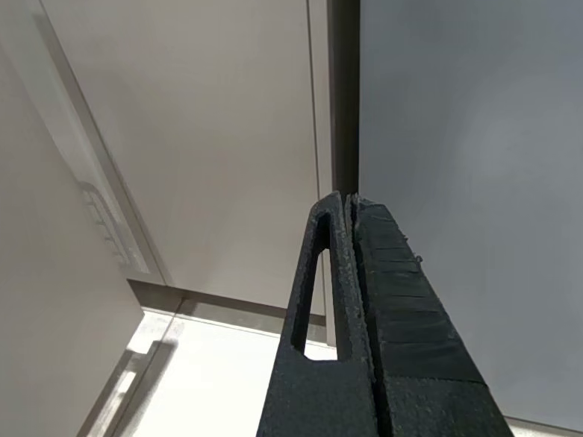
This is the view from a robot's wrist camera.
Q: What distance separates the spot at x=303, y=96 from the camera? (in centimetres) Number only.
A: 52.9
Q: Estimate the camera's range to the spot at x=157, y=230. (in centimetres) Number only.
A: 78.0
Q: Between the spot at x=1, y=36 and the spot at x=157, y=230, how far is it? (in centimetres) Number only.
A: 33.5
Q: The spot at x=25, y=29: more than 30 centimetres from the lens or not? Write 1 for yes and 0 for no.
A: 1
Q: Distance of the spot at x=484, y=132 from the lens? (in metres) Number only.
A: 0.408
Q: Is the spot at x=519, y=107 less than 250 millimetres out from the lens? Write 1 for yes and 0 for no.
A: 0
